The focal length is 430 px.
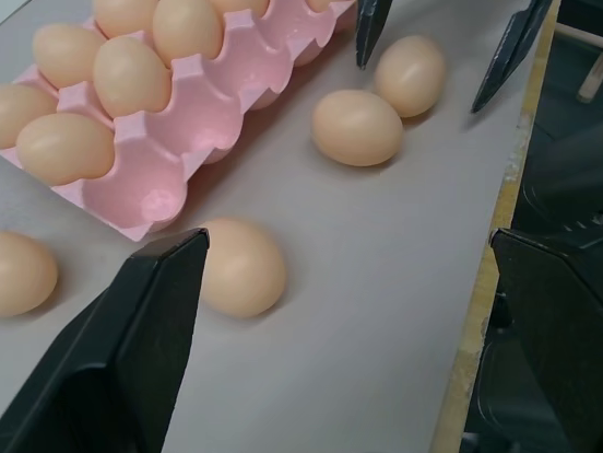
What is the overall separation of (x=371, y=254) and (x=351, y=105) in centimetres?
7.5

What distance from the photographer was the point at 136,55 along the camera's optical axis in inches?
8.82

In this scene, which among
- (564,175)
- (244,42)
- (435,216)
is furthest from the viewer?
(564,175)

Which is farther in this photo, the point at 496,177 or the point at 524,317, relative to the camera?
the point at 496,177

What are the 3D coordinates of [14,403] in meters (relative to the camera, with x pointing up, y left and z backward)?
(-0.023, 0.037, -0.056)

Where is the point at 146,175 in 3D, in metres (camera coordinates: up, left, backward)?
(0.026, 0.079, -0.222)

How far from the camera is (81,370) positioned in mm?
58

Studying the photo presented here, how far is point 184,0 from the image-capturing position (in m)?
0.24

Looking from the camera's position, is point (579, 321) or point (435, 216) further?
point (435, 216)

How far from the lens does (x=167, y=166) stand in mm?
220

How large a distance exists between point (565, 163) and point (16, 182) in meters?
0.48

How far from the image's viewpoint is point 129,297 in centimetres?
6.8

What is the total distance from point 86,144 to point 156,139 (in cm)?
3.3

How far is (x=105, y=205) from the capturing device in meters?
0.21

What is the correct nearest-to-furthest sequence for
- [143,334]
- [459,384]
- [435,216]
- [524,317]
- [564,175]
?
[143,334] < [524,317] < [459,384] < [435,216] < [564,175]

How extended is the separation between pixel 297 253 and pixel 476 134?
4.85 inches

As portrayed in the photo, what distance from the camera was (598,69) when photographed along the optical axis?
1179mm

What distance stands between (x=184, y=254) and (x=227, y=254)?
93 mm

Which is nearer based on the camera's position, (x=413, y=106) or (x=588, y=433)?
(x=588, y=433)

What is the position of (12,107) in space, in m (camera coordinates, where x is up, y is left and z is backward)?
(0.061, 0.149, -0.221)

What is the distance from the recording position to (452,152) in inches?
9.21

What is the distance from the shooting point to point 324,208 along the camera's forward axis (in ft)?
0.73

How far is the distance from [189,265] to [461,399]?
0.454 ft
